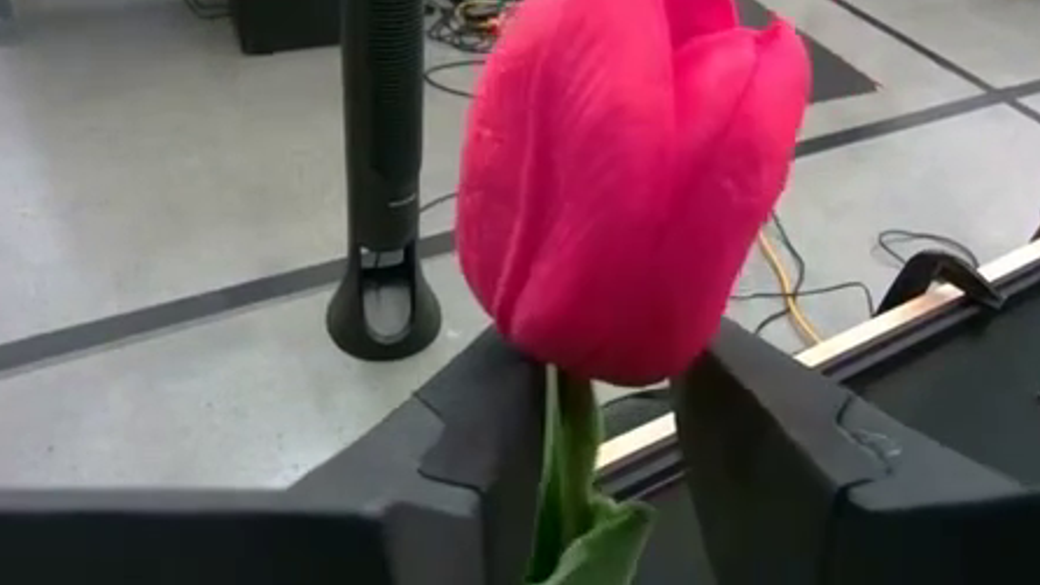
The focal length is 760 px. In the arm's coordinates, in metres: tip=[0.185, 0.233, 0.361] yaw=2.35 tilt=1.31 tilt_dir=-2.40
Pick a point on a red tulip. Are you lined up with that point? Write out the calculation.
Red tulip: at (640, 101)
Where the gripper would land if lowered straight down: (610, 332)
Offset right in the picture ≈ -0.006 m (measured parallel to the ground, though from here the point appears right of the landing spot)
Offset up in the picture ≈ -0.011 m (measured parallel to the ground, though from here the point appears above the landing spot)
Picture right, in the arm's axes = (cos(yaw), sin(yaw)) = (cos(2.35), sin(2.35)) = (-0.703, 0.711)
Picture up, in the arm's axes = (-sin(yaw), cos(yaw)) = (-0.711, -0.703)
Move = offset right × picture right + offset up × picture up = -0.006 × (-0.703, 0.711) + (-0.011) × (-0.711, -0.703) = (0.012, 0.003) m
New position = tip + move = (0.185, 0.233) + (0.012, 0.003) = (0.197, 0.236) m
Length of the move = √(0.012² + 0.003²) = 0.012 m
Lined up (within 0.02 m)? 0.012 < 0.02, so yes
